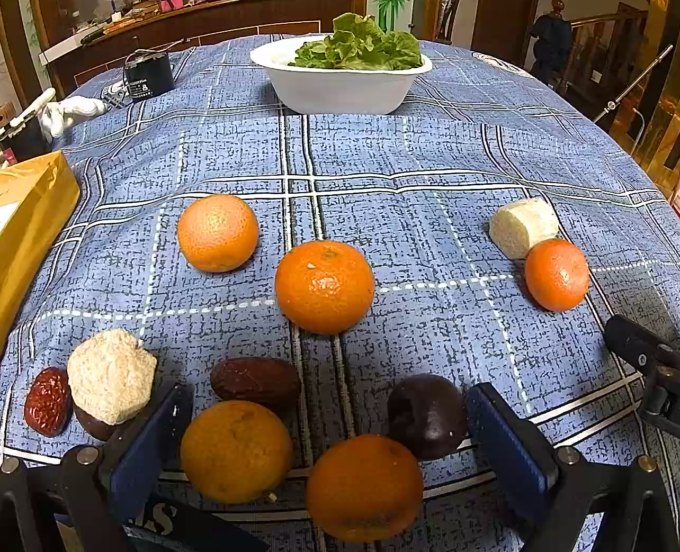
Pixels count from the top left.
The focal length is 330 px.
- distance camera to the surface at <246, 350> (centimeters): 11.9
- real distance the surface at <448, 102> to the surface at <269, 469> (centimeters): 33.6
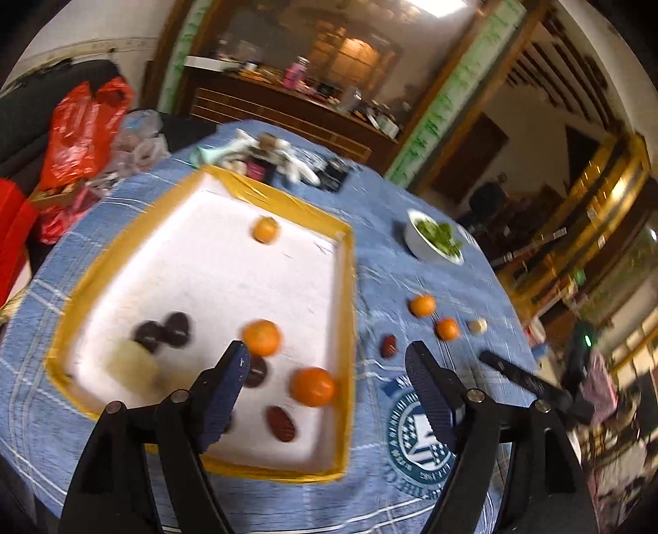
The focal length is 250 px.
- distance camera to the surface at <355, 205> (centimeters): 49.6
- real distance the surface at <355, 205> to the surface at <304, 298> (centimeters): 28.9
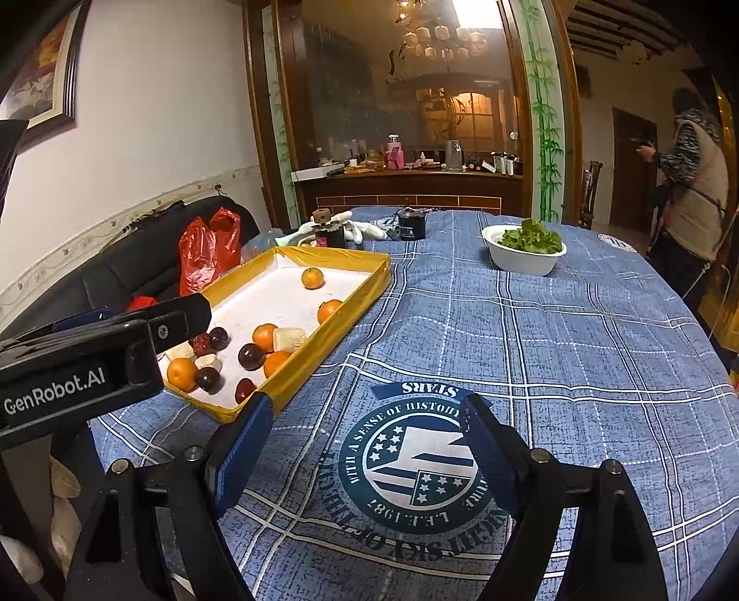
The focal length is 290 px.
- distance camera to the surface at <379, 376> (centimeters): 25.5
- real distance the surface at <361, 220> to the surface at <379, 376> (centimeters): 56.1
